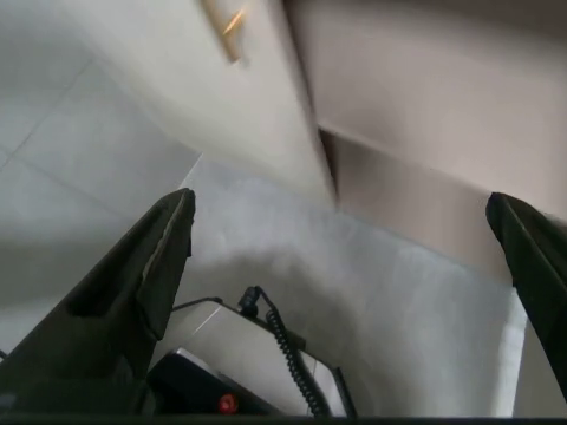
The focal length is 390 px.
Seen from the camera, the point at (x=258, y=374) lies at a depth of 70.9 cm.
From where the picture was taken, the point at (x=508, y=43) is about 43.8 cm away.
As far as I can tell, the point at (x=219, y=275) is 94.3 cm from the camera.
The distance from the camera to the point at (x=475, y=152) is 42.4 cm.
The point at (x=300, y=345) has a depth from the camera of 77.6 cm.
The range from the camera to the point at (x=501, y=341) is 68.6 cm.
The depth of the point at (x=183, y=181) is 97.8 cm.
